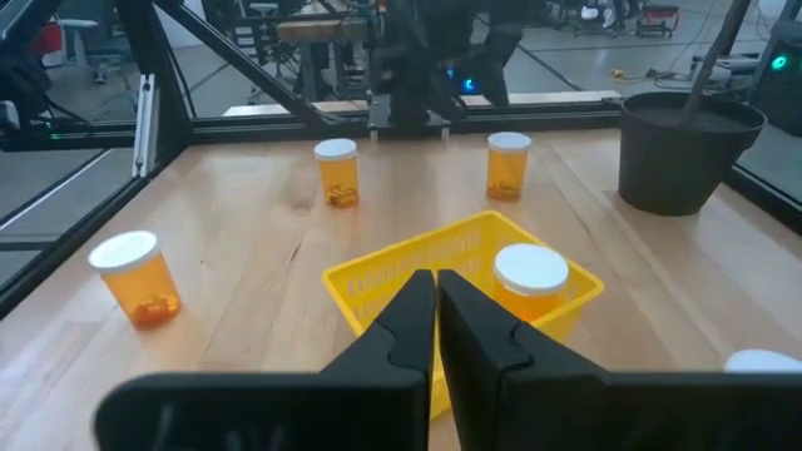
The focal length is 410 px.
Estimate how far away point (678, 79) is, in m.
3.436
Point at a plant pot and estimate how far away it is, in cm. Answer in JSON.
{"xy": [678, 160], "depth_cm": 38.0}
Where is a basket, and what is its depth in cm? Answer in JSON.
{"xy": [460, 246], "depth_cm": 33.1}
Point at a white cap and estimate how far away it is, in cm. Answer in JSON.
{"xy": [530, 267], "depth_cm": 26.2}
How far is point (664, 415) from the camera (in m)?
0.034
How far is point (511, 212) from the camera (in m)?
0.443
